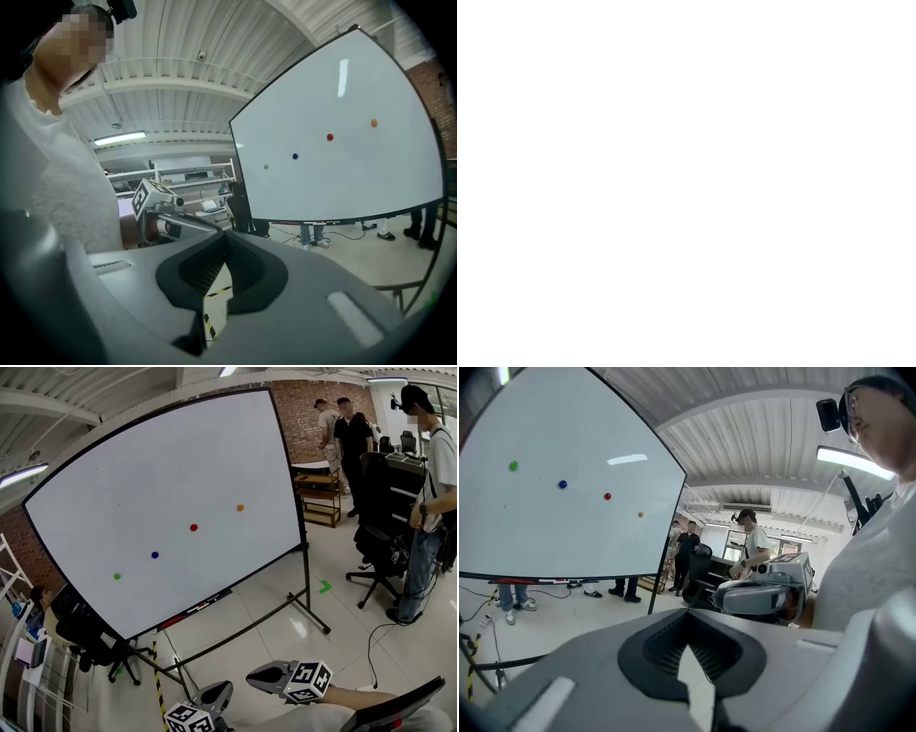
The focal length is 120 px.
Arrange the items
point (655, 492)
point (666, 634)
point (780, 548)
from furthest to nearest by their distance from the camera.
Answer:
point (780, 548)
point (655, 492)
point (666, 634)

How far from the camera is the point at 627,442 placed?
443mm

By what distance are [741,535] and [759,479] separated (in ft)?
7.70

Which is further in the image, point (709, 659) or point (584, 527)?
point (584, 527)

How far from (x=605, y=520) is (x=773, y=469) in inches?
116.21

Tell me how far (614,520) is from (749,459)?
2.67 meters

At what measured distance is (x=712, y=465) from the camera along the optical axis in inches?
93.58

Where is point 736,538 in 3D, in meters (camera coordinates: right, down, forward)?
(1.847, -0.436, 4.345)

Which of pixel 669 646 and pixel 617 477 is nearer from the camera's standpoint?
pixel 669 646

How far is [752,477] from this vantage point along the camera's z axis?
229.2cm

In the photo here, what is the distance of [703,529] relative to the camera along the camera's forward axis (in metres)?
4.88

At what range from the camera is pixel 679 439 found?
1906mm

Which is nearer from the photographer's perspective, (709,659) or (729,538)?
(709,659)

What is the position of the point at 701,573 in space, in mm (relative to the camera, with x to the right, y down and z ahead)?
(198, 334, 1679)

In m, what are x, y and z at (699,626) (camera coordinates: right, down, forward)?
(0.010, 0.061, 0.087)

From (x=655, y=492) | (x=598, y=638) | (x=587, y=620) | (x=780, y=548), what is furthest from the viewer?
(x=780, y=548)

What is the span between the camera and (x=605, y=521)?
0.49 meters

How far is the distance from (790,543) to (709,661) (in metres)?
5.30

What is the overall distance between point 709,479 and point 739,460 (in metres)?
0.93

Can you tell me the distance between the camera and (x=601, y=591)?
1499mm

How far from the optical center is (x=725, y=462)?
7.251 feet

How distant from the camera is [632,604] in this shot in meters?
1.52

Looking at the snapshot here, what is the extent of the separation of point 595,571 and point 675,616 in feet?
1.95
